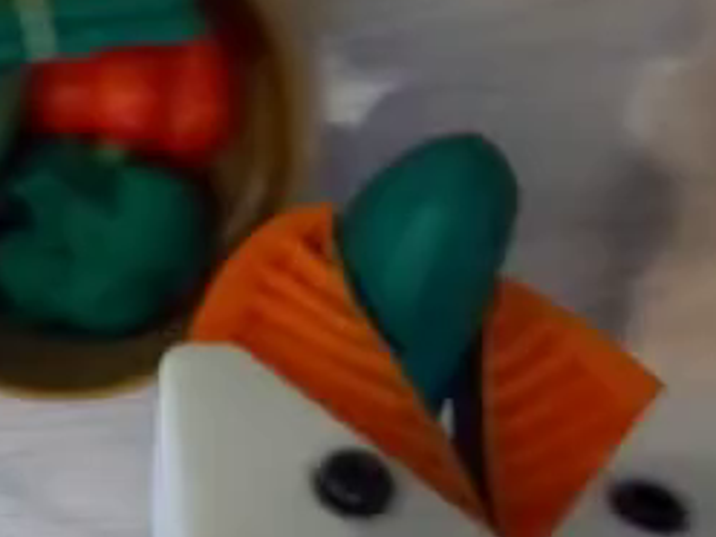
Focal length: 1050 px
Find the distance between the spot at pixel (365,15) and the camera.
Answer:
about 34.8 cm
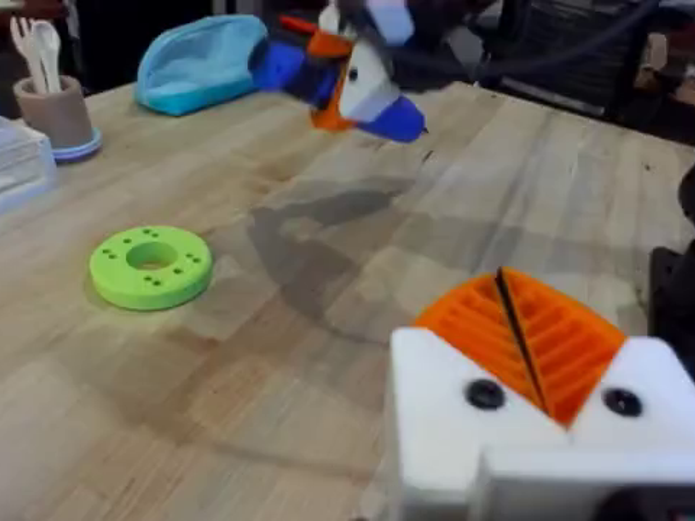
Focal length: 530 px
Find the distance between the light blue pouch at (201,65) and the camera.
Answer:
about 68.9 cm
